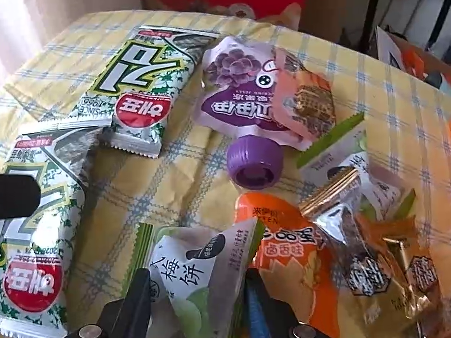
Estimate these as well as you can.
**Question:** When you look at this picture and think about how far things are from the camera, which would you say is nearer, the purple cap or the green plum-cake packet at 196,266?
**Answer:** the green plum-cake packet

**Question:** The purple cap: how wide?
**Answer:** about 30 millimeters

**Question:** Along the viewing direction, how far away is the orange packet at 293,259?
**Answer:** about 135 millimeters

